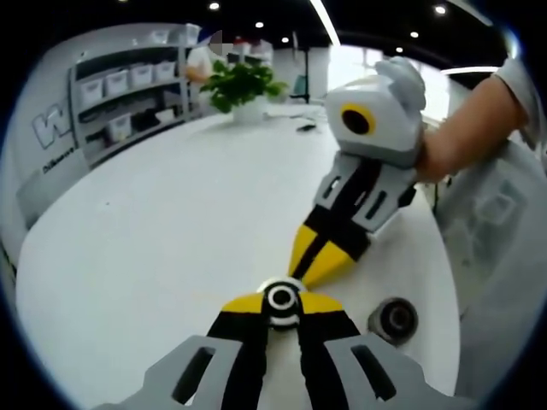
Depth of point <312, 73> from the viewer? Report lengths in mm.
3580mm
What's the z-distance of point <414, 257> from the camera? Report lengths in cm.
16.0cm
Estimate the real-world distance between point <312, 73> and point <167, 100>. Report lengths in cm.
351.1cm
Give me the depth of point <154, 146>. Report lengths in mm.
600mm
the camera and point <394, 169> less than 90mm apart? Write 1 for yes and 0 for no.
0
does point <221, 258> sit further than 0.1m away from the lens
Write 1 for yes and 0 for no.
1
